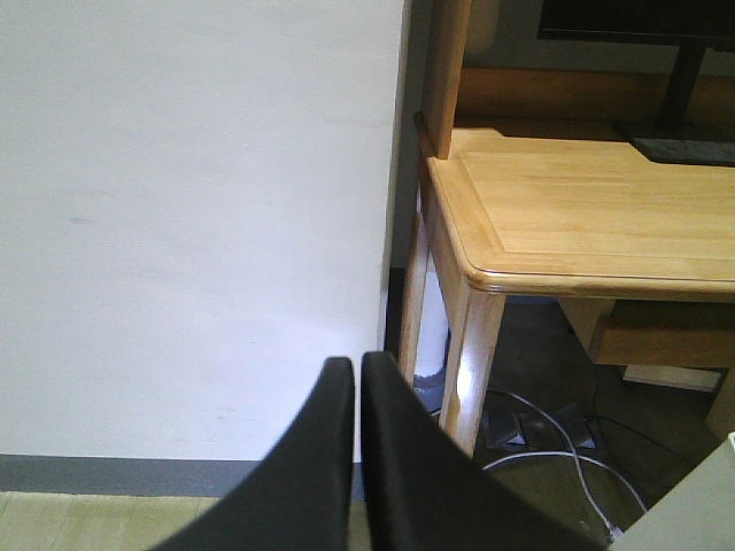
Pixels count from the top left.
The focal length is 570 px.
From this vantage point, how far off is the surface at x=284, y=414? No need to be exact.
~1.02 meters.
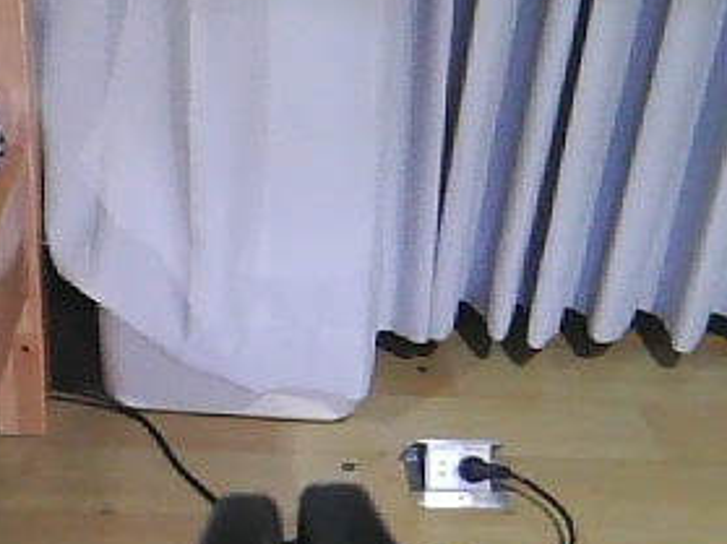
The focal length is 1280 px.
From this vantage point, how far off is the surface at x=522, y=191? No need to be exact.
~1.71 meters.
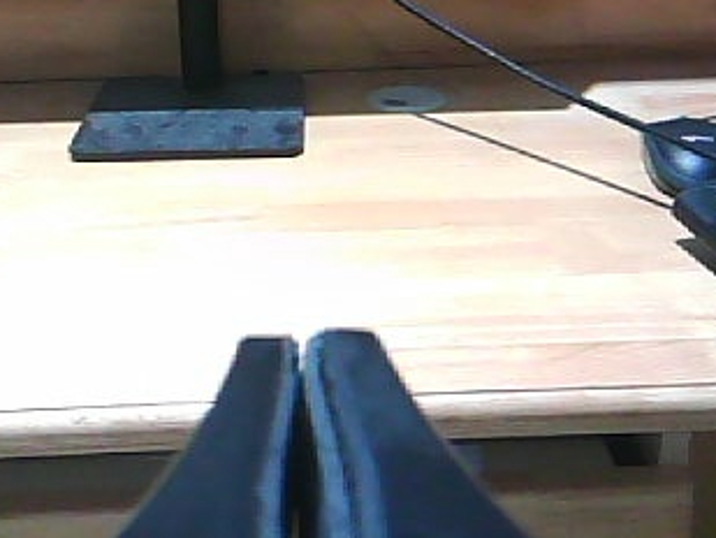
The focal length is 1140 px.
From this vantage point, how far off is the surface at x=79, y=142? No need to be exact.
~0.85 meters.
